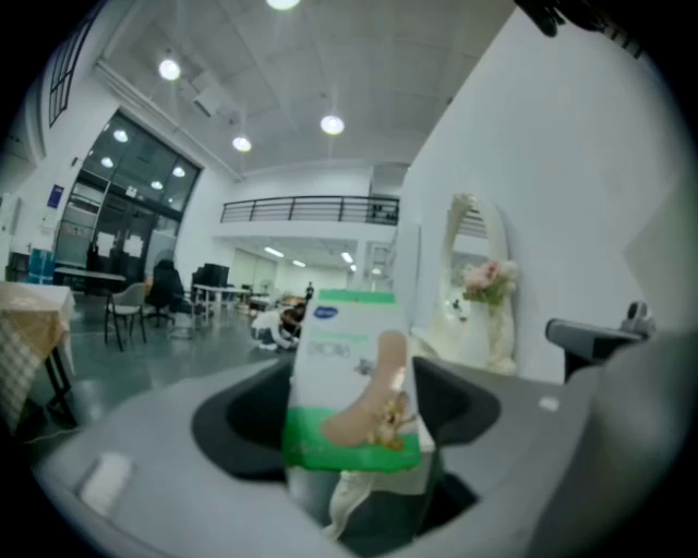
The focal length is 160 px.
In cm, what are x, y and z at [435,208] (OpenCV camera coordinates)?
(76.0, -62.4, 129.4)

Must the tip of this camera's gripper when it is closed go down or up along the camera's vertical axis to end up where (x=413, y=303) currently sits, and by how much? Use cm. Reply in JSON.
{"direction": "down", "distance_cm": 20.5}

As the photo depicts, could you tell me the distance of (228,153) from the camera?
3.869 metres

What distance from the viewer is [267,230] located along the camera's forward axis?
430.7cm

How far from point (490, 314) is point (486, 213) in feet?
1.196

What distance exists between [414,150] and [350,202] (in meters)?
2.449

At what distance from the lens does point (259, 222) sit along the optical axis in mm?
4375

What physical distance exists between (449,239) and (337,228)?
11.344 ft

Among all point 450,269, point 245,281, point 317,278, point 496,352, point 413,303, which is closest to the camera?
point 496,352

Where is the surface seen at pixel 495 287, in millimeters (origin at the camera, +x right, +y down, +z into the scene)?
(408, 23, 371)

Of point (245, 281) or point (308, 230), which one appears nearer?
point (308, 230)

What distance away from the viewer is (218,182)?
4206 mm

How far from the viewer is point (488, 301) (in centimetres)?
38.4

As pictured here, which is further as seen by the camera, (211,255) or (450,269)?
(211,255)

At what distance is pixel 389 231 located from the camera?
380.9cm

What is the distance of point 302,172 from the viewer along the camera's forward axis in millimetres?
4645

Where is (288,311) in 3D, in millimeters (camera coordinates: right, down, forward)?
(-961, 506, 2456)

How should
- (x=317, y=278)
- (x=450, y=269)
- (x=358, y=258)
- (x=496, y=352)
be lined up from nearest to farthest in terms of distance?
(x=496, y=352), (x=450, y=269), (x=358, y=258), (x=317, y=278)

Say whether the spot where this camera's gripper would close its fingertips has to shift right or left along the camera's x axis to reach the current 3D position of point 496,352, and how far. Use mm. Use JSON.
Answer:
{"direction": "right", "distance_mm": 419}

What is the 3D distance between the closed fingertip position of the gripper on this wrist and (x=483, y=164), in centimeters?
98.2

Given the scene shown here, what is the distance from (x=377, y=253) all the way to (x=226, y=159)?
5.901 metres

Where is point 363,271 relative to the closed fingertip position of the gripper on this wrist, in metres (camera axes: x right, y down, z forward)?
(0.315, -0.218, 3.698)

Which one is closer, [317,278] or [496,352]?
[496,352]

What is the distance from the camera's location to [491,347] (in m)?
0.378

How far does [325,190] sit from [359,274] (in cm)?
277.3

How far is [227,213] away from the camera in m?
4.758

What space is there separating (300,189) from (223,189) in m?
2.936
